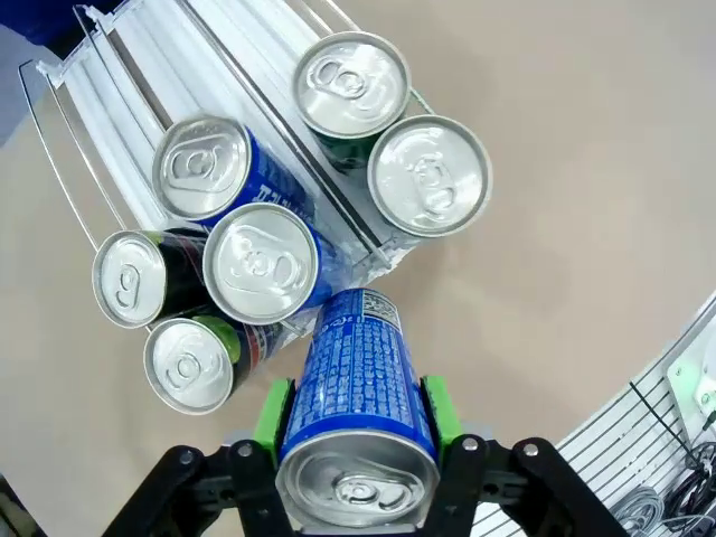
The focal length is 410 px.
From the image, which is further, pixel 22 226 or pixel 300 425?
pixel 22 226

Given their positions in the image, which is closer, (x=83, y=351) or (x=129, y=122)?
(x=129, y=122)

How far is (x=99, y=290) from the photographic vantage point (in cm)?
19.1

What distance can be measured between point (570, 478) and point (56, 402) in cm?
46.4

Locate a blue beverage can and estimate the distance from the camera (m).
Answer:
(356,375), 0.127 m

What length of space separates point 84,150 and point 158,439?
28.6 centimetres

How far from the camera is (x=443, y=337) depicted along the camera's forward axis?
311mm

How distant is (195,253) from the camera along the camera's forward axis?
0.219 m

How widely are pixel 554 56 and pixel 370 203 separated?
0.212m

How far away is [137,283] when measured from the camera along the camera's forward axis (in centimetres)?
18.8

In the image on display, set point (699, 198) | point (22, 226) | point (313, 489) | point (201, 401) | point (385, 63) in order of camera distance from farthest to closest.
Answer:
1. point (22, 226)
2. point (699, 198)
3. point (201, 401)
4. point (385, 63)
5. point (313, 489)

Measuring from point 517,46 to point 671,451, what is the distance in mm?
611

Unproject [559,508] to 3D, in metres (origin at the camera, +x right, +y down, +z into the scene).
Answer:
(0.049, 0.058, 0.078)

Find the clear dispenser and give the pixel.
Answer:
(135, 67)

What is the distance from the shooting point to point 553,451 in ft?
0.318

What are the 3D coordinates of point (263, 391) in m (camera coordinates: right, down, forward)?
(-0.080, 0.100, 0.320)

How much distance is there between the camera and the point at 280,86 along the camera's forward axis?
297 mm

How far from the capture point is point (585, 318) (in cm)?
30.6

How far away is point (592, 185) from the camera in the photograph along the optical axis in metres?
0.297
